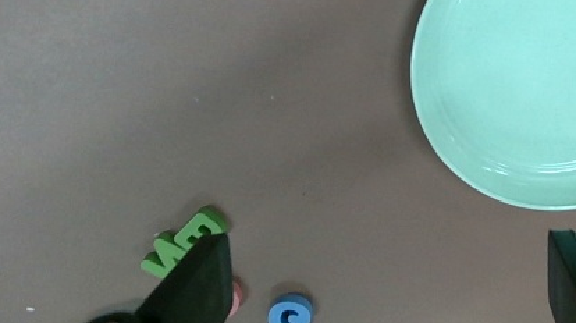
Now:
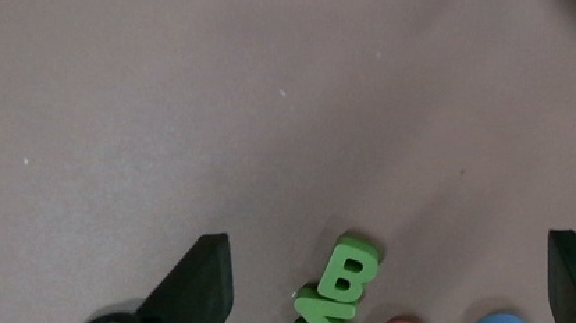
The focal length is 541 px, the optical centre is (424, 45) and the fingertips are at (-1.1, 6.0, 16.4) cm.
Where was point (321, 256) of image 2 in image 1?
[185, 215]
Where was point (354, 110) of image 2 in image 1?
[242, 128]
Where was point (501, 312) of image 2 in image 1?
[299, 294]
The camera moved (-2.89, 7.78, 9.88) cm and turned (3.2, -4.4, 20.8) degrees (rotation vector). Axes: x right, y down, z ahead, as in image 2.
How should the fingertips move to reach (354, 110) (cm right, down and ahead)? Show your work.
In image 1: (242, 128)
Lens distortion: small
With the camera's turn undone = (242, 128) rotated by (-3.2, 4.4, -20.8) degrees = (330, 208)
Parallax in y = 208 − 110 = 98 px
Pixels from centre = 208 − 45 = 163 px
Depth = (focal length × move down − pixels from centre × move ahead) / parallax = (541 × 7.78 − 163 × 9.88) / 98 = (4208.98 − 1610.44) / 98 = 2598.54 / 98 = 26.5 cm
Right of the camera = (x − centre x) × depth / focal length = (354 − 424) × 26.5 / 541 = -3.4 cm
Down from the camera = (y − centre y) × depth / focal length = (110 − 45) × 26.5 / 541 = 3.2 cm
From the fingertips = (right, down, depth) − fingertips = (-3.4, 3.2, 26.5) − (-1.1, 6.0, 16.4) = (-2.3, -2.8, 10.1) cm
Would the fingertips close on that exact spot? no
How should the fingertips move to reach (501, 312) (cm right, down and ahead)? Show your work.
In image 1: (299, 294)
Lens distortion: small
With the camera's turn undone = (299, 294) rotated by (-3.2, 4.4, -20.8) degrees = (442, 350)
Parallax in x = 442 − 501 = -59 px
Pixels from centre = 442 − 424 = 18 px
Depth = (focal length × move right − pixels from centre × move ahead) / parallax = (541 × (-2.89) − 18 × 9.88) / (-59) = (-1563.49 − 177.84) / (-59) = -1741.33 / (-59) = 29.5 cm
Right of the camera = (x − centre x) × depth / focal length = (501 − 424) × 29.5 / 541 = 4.2 cm
Down from the camera = (y − centre y) × depth / focal length = (312 − 45) × 29.5 / 541 = 14.6 cm
From the fingertips = (right, down, depth) − fingertips = (4.2, 14.6, 29.5) − (-1.1, 6.0, 16.4) = (5.3, 8.6, 13.1) cm
Would the fingertips close on that exact spot? no
